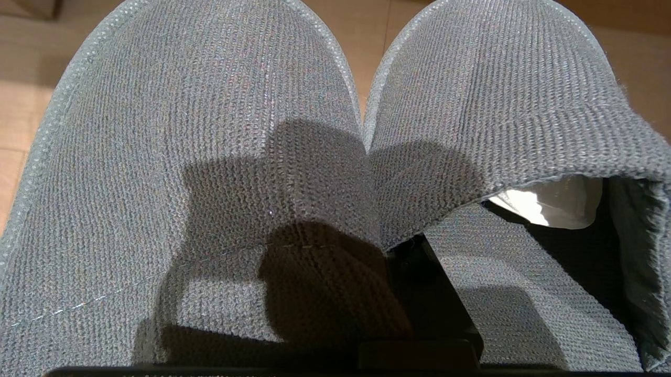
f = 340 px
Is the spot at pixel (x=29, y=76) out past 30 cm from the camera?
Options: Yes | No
Yes
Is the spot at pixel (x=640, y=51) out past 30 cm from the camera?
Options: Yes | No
Yes
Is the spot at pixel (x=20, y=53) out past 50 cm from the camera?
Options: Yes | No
Yes
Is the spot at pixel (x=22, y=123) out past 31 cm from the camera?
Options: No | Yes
Yes
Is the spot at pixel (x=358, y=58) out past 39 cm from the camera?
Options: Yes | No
Yes
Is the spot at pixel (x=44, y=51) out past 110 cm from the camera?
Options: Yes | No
No
